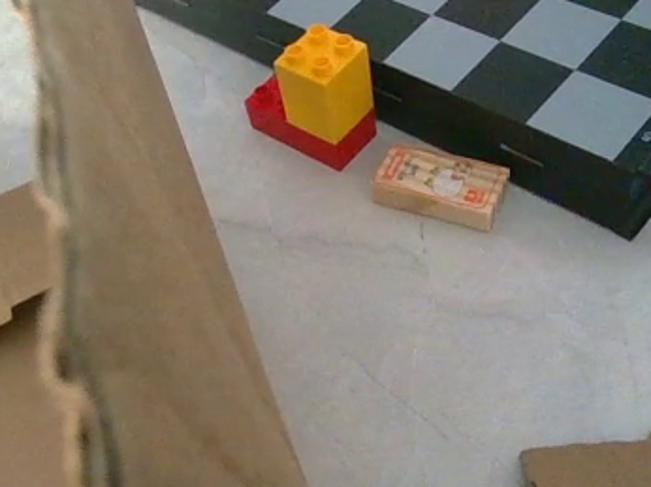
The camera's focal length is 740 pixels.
the small printed block long side (inches) = 2.4
object width the small printed block (inches) = 1.3
